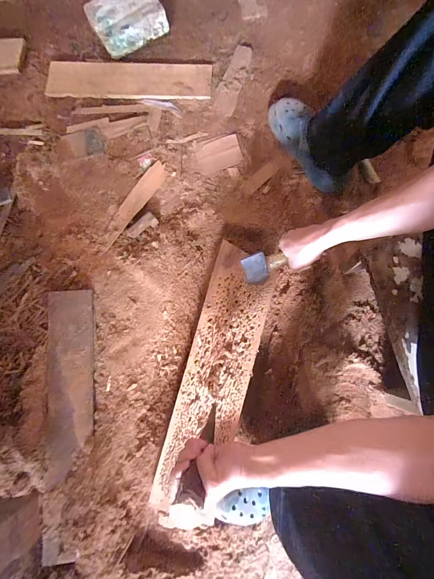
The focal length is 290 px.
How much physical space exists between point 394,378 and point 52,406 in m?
0.68

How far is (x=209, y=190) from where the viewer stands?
0.68 m

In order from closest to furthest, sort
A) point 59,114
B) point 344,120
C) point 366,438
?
point 366,438 → point 344,120 → point 59,114

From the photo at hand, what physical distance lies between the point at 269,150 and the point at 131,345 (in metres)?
0.56

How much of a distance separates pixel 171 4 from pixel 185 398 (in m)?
0.97

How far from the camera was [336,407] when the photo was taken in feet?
1.92

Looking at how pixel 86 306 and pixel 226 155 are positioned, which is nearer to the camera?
pixel 86 306

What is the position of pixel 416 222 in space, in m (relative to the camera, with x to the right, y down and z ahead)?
(0.263, -0.088, 0.360)

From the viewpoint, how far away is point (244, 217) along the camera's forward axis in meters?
0.65

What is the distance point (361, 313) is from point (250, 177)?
407 millimetres

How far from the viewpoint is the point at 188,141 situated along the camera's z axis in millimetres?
707

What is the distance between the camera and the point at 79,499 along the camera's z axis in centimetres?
53.2

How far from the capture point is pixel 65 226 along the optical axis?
0.69 meters

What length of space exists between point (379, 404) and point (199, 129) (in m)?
0.75

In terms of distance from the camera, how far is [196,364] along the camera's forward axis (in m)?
0.56

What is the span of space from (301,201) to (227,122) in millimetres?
271

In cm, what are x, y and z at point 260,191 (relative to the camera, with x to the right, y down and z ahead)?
(10.7, -23.9, 68.9)

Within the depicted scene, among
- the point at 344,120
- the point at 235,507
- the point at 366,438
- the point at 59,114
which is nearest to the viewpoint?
the point at 366,438

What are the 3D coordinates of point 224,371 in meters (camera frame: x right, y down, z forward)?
(0.017, 0.154, 0.548)

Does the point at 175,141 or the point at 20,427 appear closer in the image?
the point at 20,427

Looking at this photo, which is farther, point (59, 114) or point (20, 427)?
point (59, 114)

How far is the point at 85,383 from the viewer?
1.954 feet

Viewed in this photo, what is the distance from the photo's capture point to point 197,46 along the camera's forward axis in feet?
2.47
